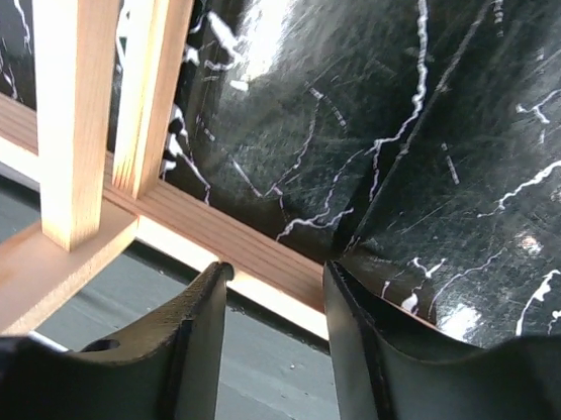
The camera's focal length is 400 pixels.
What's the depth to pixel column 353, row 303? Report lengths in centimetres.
10

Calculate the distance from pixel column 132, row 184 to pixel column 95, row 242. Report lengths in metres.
0.03

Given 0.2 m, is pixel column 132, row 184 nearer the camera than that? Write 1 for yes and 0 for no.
1

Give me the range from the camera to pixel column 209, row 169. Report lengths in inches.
6

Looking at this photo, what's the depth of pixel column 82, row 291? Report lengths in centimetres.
23

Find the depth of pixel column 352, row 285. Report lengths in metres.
0.12

